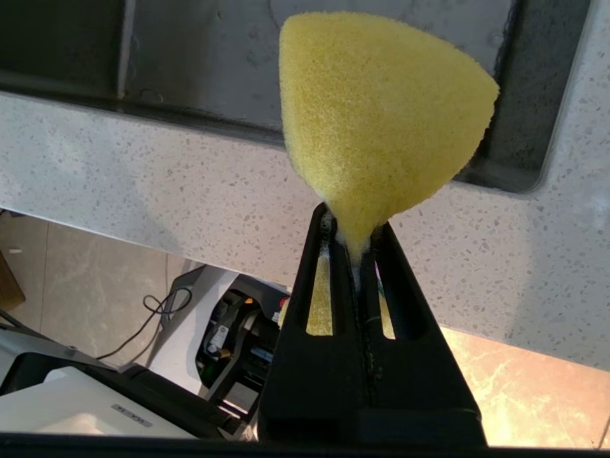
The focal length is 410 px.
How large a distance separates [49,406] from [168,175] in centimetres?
21.1

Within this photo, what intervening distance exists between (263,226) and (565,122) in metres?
0.21

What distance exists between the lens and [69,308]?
4.760 feet

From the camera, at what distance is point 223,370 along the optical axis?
1053 mm

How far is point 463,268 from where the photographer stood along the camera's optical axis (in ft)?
0.91

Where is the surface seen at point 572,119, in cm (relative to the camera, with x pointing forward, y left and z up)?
(25.0, -16.6, 6.8)

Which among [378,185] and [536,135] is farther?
[536,135]

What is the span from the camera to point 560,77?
27.5 centimetres

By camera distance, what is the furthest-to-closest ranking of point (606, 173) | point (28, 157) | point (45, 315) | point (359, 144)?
point (45, 315) > point (28, 157) > point (606, 173) > point (359, 144)

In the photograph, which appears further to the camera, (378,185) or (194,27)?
(194,27)

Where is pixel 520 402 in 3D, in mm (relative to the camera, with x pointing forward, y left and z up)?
(1077, -577, -463)

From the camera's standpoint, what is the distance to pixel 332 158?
4.53 inches

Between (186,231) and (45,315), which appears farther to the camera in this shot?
(45,315)

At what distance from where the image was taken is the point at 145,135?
0.33 meters

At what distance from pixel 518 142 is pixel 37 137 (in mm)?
404

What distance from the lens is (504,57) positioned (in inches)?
17.11

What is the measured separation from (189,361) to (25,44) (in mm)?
837

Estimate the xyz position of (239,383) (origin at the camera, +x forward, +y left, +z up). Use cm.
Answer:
(98.3, 15.8, -37.1)

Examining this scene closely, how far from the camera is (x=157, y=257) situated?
1.36m

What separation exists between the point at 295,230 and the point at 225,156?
78mm

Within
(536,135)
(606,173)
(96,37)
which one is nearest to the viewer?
(606,173)

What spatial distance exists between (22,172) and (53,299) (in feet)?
4.33

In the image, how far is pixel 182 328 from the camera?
3.534ft
